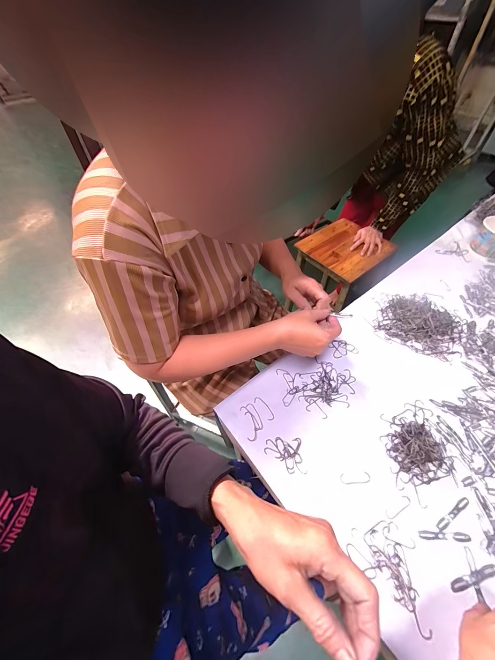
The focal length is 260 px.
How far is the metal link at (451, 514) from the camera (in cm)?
38.0
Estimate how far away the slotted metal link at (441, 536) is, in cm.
36.5
